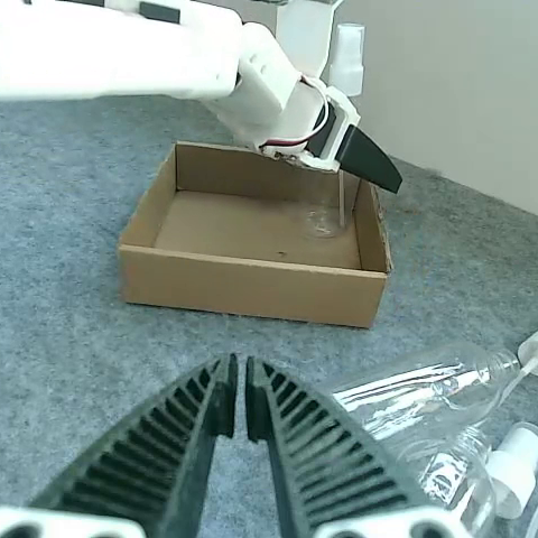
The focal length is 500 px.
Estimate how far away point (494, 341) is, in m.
0.31
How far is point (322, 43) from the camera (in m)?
0.29
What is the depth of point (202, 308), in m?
0.30
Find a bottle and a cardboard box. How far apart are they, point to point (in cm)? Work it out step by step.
Bottle: at (436, 391), depth ≈ 27.0 cm
Cardboard box: at (218, 240), depth ≈ 36.4 cm
Difference in the image plane ≈ 15.3 cm
Depth difference = 36.4 − 27.0 = 9.4 cm
Distance = √(difference in the image plane² + depth difference²) = √(15.3² + 9.4²) = 18.0 cm
